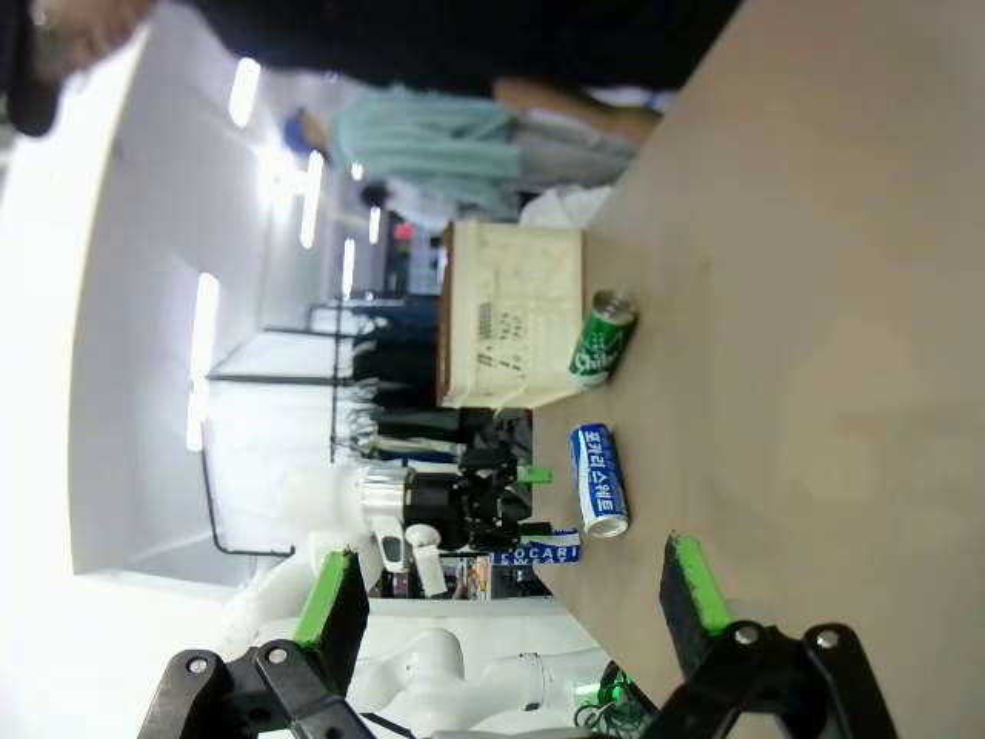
**Question:** Please compare the blue can located at (602, 482) and the brown table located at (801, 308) and say which is nearer to the camera.
**Answer:** The closer one is the brown table.

**Question:** Width of the blue can located at (602, 482) greater than 3.8 inches? True or false?
**Answer:** false

**Question:** Could you tell me how long the blue can located at (602, 482) is in the real world?
**Answer:** Estimated 5 inches.

**Question:** Distance between the green can located at (602, 341) and the Shopping basket located at (517, 331) please
**Answer:** 8 inches or so.

